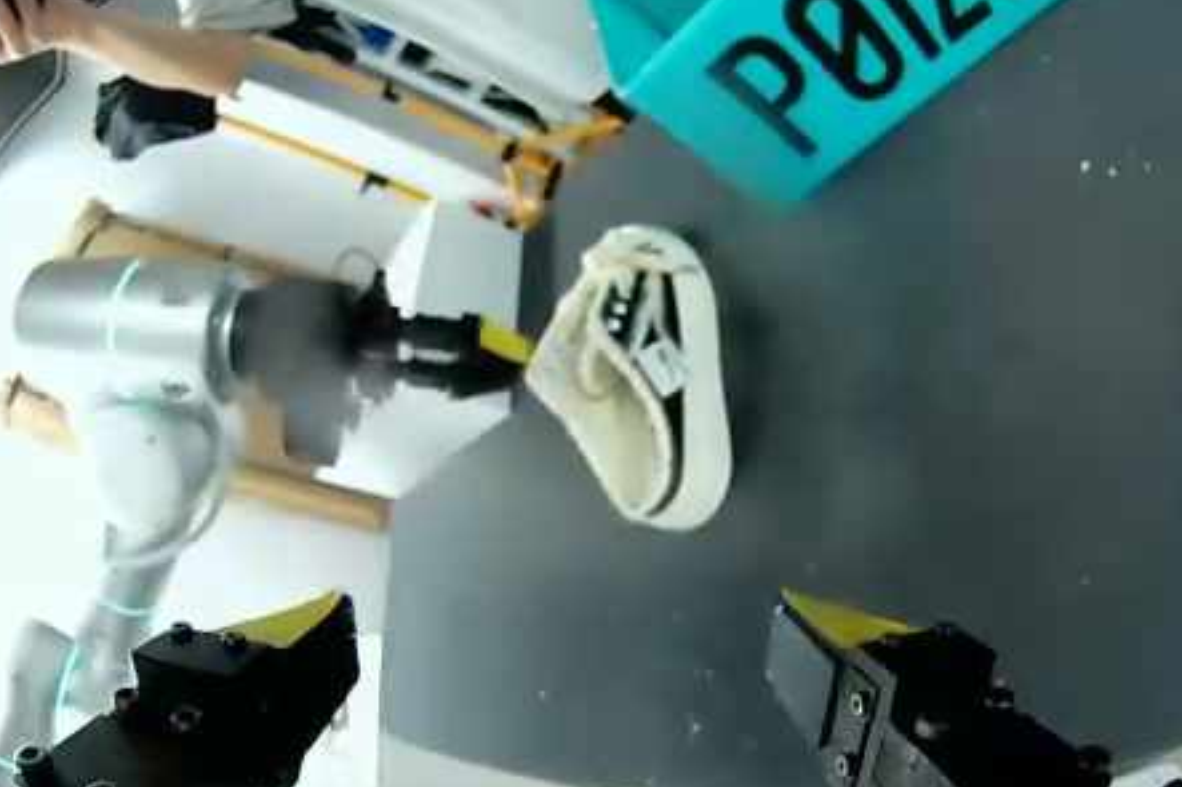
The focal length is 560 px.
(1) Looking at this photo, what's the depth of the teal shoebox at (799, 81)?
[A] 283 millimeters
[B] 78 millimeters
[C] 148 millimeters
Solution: A
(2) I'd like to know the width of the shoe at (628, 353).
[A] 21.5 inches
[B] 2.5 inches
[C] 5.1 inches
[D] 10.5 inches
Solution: C
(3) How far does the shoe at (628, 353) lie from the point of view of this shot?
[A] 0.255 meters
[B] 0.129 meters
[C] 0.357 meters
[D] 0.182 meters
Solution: C
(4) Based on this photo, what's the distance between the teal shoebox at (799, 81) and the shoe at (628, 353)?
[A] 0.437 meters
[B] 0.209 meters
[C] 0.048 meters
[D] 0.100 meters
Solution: B
